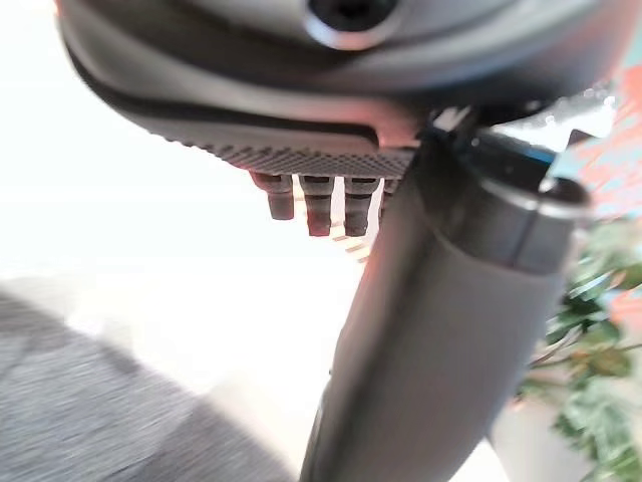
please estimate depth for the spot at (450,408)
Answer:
6.6 centimetres.
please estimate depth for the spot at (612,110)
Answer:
5.1 centimetres.
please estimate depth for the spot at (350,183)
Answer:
15.0 centimetres.
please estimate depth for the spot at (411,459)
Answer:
7.4 centimetres.
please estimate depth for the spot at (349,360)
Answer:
7.8 centimetres.
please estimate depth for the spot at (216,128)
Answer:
6.5 centimetres.
